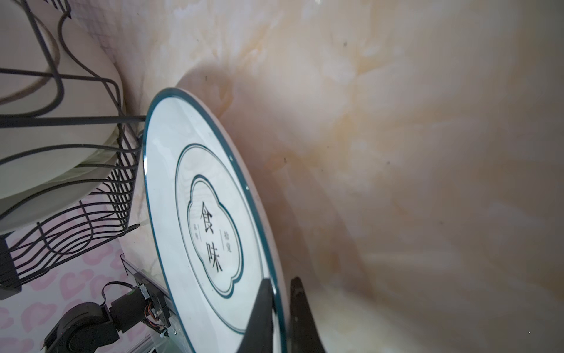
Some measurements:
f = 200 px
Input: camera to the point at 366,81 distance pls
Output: 6.6 centimetres.
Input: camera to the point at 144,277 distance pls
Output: 45.7 centimetres.
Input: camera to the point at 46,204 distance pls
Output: 16.9 centimetres.
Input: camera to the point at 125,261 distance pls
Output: 61.3 centimetres.
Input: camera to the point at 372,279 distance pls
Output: 8.4 centimetres.
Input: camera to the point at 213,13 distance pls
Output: 10.0 centimetres.
